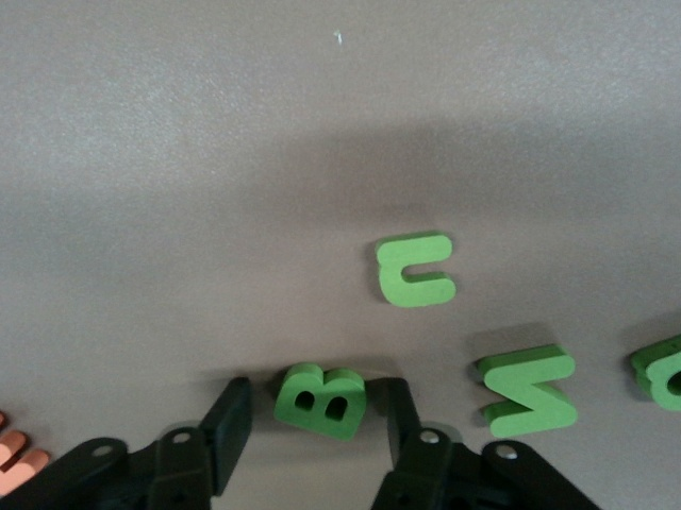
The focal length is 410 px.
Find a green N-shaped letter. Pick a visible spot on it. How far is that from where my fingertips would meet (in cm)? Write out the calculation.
Where the fingertips would meet: pixel (318, 415), depth ≈ 16.4 cm
Green N-shaped letter: pixel (535, 408), depth ≈ 14.7 cm
Forward = object depth - fingertip depth = 14.7 - 16.4 = -1.7 cm
Right of the fingertips ≈ 7.9 cm
Down from the fingertips ≈ -0.9 cm
Total distance = √(forward² + right² + down²) = √((-1.7)² + 7.9² + (-0.9)²) = 8.1 cm
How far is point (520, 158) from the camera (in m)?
0.132
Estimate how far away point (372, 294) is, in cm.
14.5
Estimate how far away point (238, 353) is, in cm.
15.1
